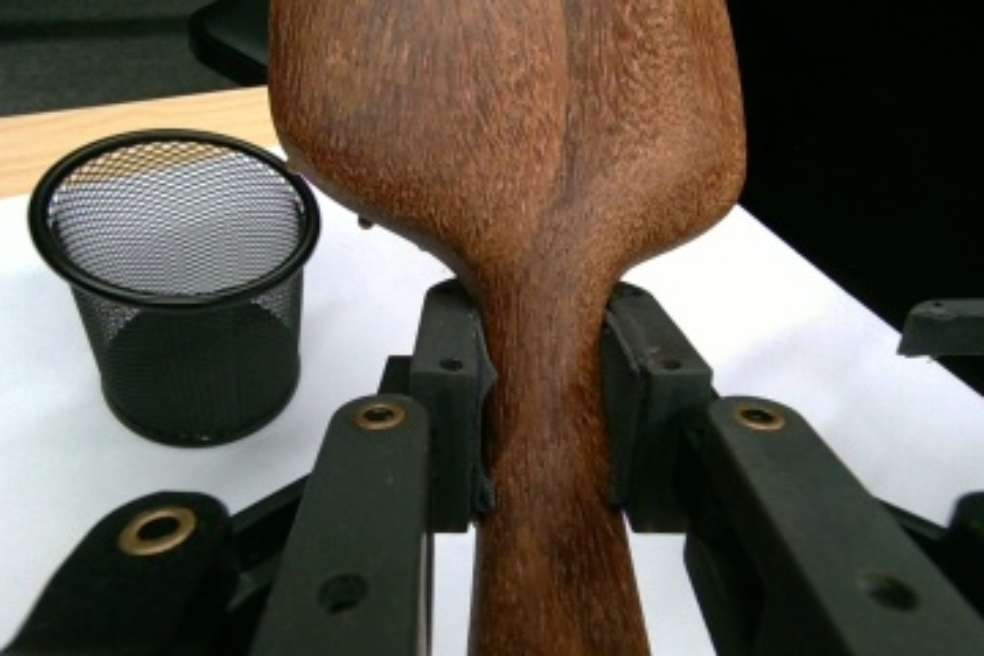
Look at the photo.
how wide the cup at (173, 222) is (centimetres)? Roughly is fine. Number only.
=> 9
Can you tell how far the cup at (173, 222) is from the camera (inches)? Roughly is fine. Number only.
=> 9
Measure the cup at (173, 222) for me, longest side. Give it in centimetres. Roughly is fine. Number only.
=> 13
